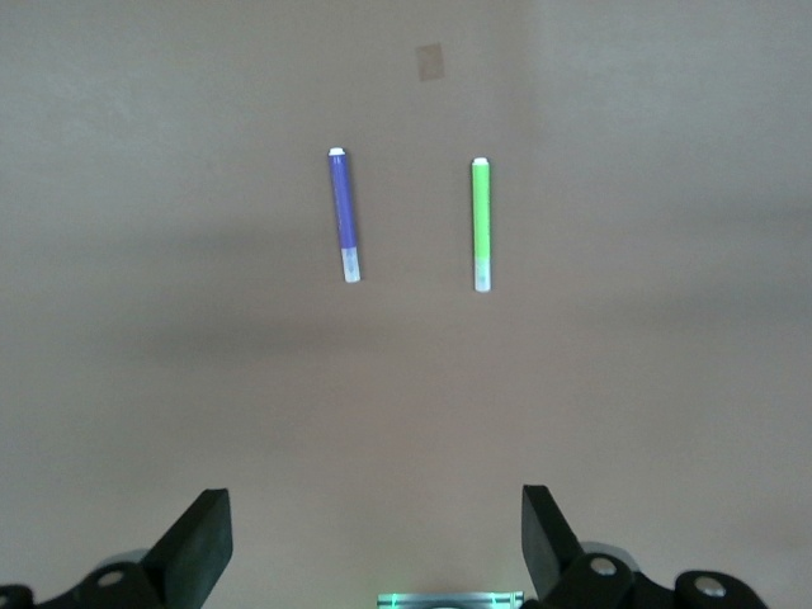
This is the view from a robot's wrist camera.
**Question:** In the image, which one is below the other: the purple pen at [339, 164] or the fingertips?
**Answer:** the fingertips

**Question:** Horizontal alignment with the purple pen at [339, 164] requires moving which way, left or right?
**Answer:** left

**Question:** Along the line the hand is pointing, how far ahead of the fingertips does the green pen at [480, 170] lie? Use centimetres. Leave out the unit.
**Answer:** 32.4

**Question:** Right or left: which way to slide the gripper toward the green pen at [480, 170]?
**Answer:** right

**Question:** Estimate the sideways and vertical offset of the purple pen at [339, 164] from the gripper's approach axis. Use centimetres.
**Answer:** 5.9 to the left, 17.6 up

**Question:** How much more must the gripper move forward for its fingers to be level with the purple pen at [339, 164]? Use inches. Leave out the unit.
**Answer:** 13.0

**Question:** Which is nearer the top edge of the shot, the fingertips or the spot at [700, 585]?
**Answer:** the fingertips

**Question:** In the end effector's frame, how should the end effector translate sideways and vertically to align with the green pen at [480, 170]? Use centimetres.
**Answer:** 7.7 to the right, 16.9 up

